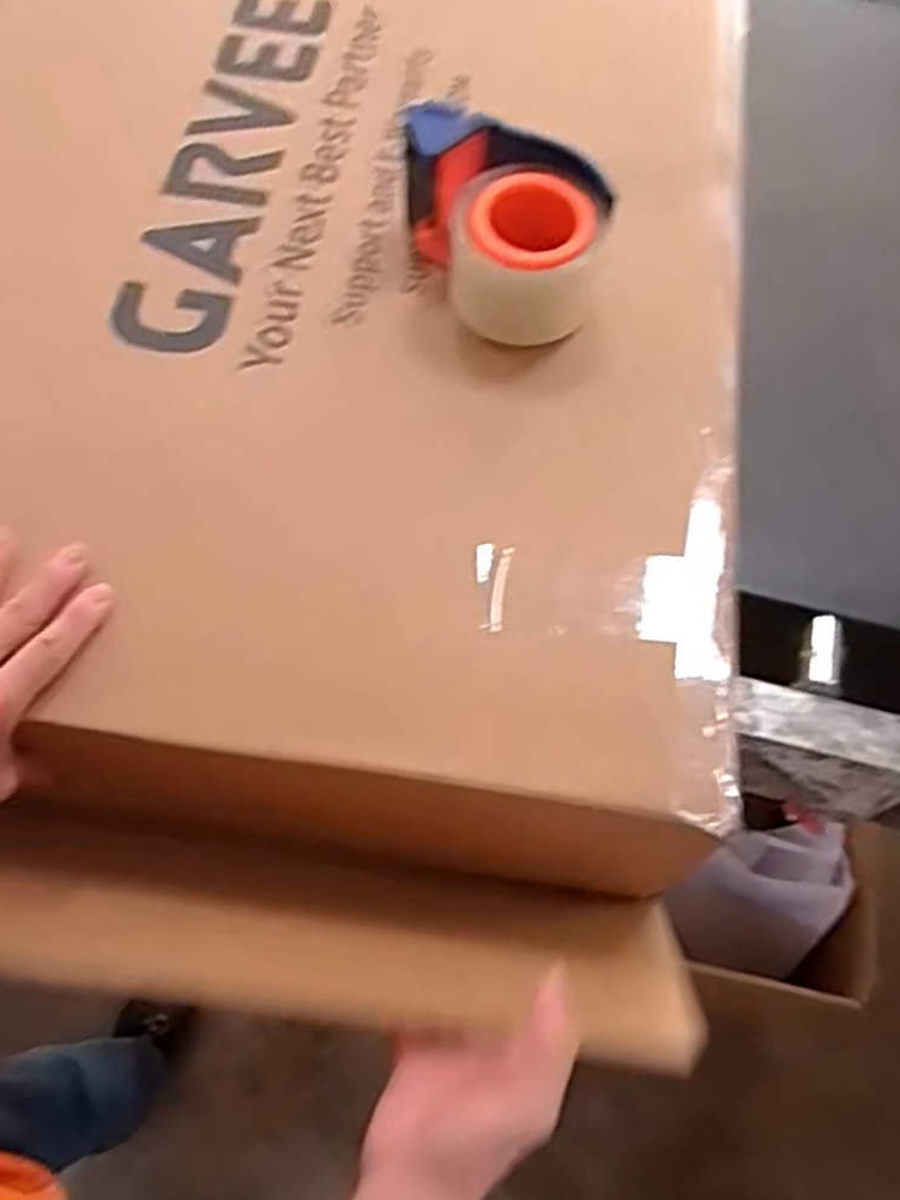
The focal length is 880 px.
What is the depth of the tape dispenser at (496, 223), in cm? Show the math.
Edge pixels: (503, 121), (503, 347)
Real size: about 14.1 cm
Size in pixels = 347 - 121 = 226 px
Depth = focal length * real size / size in pixels = 880 * 14.1 / 226 = 54.9 cm
